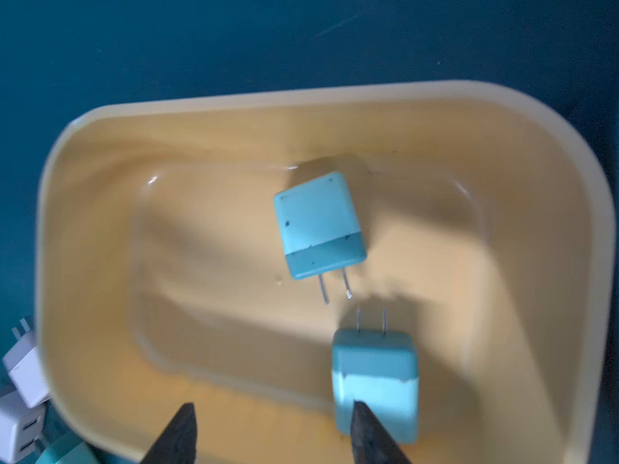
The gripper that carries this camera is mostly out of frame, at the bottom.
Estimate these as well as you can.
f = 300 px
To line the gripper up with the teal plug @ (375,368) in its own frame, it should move 49 millimetres right and 25 millimetres down.
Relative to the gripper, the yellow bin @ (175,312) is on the left.
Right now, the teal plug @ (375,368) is 73 millimetres from the gripper tips.
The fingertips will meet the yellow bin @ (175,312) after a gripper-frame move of 70 millimetres left, 41 millimetres down and 112 millimetres forward.
